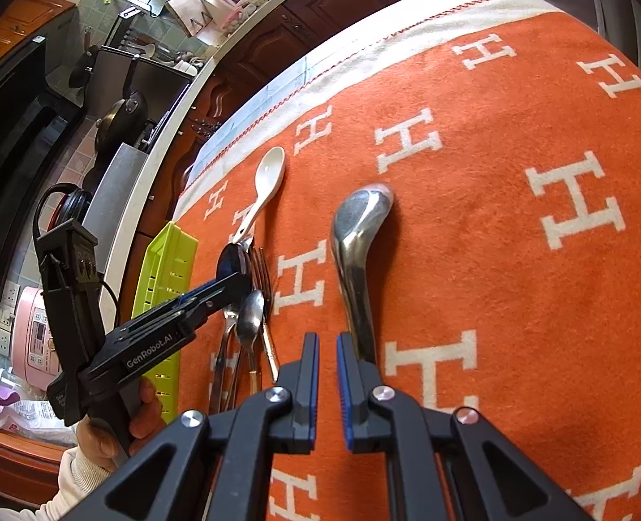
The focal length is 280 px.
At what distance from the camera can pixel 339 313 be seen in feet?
0.50

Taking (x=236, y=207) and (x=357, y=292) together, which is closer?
(x=357, y=292)

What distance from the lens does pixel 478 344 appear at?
0.10m

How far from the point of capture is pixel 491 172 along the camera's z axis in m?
0.12

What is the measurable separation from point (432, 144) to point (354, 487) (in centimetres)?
20.0

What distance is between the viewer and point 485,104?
0.13 meters

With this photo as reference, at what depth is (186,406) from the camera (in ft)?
0.78

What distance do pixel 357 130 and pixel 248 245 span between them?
0.432 feet

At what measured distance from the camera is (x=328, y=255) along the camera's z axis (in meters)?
0.17

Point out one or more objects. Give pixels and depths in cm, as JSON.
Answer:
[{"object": "soup spoon", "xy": [358, 247], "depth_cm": 13.4}]

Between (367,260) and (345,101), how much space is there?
0.17 m

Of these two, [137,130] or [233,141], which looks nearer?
[233,141]

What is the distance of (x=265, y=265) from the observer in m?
0.21

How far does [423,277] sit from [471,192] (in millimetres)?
51

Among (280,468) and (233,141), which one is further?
(233,141)

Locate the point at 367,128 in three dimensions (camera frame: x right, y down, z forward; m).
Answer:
(0.036, -0.101, 0.191)

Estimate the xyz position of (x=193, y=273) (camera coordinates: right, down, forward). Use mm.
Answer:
(-157, 15, 315)

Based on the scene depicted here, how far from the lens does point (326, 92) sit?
0.26 meters
